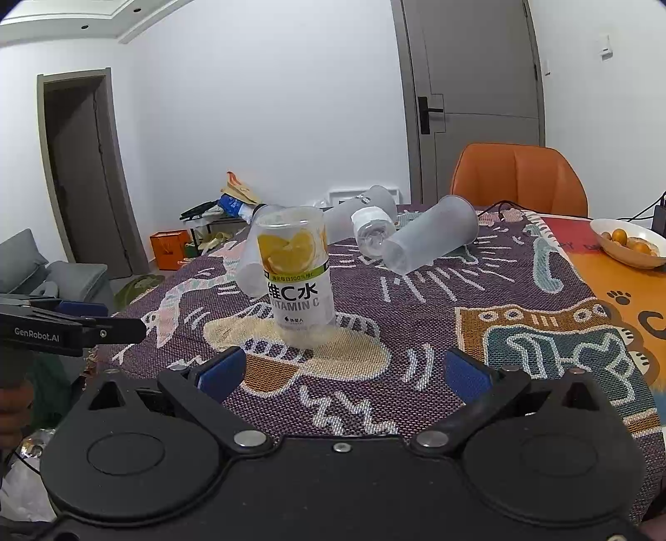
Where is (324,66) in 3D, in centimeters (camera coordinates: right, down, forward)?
(-11.1, -128.9, 160.8)

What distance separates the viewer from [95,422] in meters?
0.048

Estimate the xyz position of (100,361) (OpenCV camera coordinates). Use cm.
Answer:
(-34.5, 12.3, 33.3)

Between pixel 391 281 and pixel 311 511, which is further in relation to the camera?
pixel 391 281

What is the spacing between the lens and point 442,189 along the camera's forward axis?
178.0cm

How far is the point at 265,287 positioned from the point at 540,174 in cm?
90.7

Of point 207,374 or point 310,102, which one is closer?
point 207,374

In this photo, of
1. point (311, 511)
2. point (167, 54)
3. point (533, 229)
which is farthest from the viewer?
point (167, 54)

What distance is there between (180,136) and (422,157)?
1780 mm

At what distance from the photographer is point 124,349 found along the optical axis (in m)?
0.317

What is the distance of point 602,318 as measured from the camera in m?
0.244

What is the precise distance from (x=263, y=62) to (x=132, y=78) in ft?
4.380

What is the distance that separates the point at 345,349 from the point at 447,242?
0.749 ft

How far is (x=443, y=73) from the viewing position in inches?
57.30

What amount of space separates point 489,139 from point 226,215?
1790 millimetres

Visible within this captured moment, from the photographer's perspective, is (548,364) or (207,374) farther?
(548,364)

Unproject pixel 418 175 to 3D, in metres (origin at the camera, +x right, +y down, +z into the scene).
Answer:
(0.463, -0.605, 1.781)

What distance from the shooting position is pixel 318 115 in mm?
1767

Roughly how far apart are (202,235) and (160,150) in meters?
0.828

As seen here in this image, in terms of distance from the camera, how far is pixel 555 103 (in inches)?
47.10

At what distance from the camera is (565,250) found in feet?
1.469

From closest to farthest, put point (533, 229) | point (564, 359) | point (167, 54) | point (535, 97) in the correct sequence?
point (564, 359)
point (533, 229)
point (535, 97)
point (167, 54)

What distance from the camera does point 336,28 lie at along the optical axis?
1467 mm
